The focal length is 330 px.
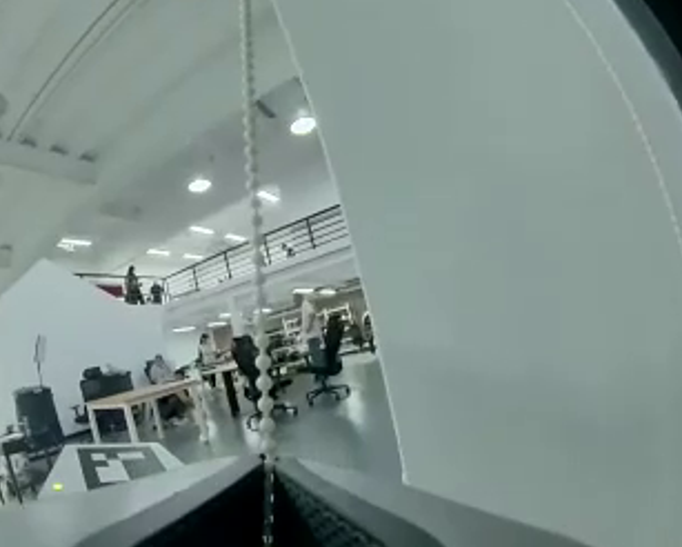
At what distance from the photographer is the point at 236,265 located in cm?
429.2

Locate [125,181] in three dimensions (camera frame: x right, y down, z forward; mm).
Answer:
(-1403, -648, 1929)

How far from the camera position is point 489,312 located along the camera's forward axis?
0.189 m

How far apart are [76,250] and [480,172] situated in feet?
15.356

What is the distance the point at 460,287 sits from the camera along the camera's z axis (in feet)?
0.644

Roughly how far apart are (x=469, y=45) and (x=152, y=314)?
478.9 cm

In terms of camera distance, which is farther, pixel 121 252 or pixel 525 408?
pixel 121 252

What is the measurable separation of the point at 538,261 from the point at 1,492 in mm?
4644

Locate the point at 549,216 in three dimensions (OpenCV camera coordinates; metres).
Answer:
(0.117, -0.032, 0.179)

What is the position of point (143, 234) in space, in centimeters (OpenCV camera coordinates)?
(-236.0, -51.2, 362.2)

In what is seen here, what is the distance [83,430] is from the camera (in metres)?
3.167

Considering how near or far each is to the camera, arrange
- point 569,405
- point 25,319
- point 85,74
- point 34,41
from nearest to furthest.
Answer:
point 569,405 → point 34,41 → point 85,74 → point 25,319

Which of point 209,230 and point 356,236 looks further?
point 209,230

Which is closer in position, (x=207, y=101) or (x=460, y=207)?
(x=460, y=207)

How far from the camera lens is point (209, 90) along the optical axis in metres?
1.642

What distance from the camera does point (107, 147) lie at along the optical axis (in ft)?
6.118

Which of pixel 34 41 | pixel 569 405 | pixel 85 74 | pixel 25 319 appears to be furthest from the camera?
pixel 25 319

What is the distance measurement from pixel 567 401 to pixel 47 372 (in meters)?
4.711

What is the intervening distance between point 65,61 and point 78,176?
35.19 inches

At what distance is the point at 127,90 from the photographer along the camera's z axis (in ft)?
5.016

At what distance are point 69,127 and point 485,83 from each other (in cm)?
231.5

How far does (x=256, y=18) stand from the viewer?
4.688 ft

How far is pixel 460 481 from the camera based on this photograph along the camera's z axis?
187 millimetres
